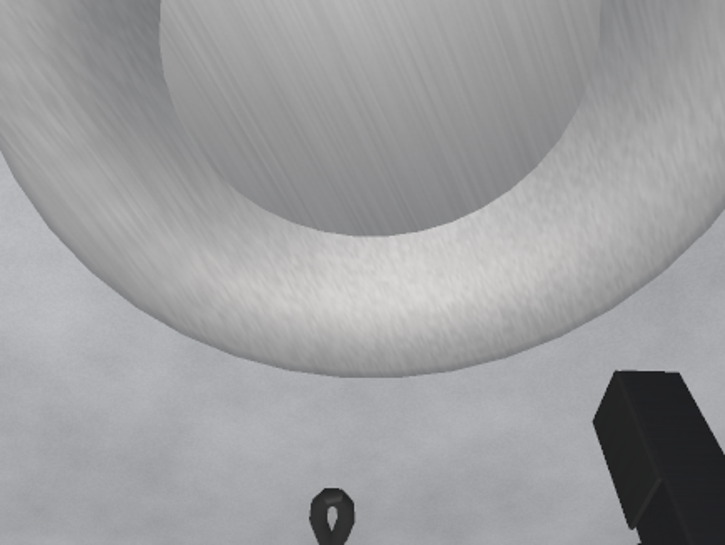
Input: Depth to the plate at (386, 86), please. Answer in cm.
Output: 17.4 cm
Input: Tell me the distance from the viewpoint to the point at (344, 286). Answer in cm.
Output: 20.1 cm
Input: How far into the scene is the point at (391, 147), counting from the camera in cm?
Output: 18.4 cm
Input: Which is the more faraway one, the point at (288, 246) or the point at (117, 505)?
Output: the point at (117, 505)
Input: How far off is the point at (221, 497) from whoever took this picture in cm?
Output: 26.9 cm
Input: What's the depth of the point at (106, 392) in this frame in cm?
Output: 23.7 cm
